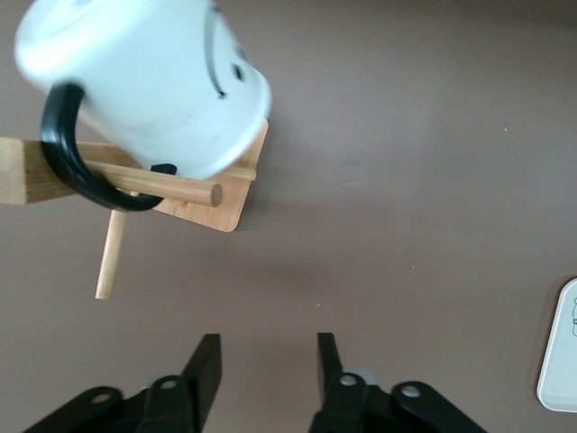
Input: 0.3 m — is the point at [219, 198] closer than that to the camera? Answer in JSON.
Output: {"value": true}
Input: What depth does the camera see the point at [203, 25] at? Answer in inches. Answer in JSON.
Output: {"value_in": 5.9}
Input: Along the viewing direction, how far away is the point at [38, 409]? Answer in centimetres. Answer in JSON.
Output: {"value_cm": 51.6}
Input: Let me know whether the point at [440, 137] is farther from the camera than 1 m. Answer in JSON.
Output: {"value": false}
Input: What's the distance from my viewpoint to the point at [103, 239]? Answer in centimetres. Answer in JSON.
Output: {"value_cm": 47.4}
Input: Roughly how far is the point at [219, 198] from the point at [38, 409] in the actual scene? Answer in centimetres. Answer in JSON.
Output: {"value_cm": 58.7}
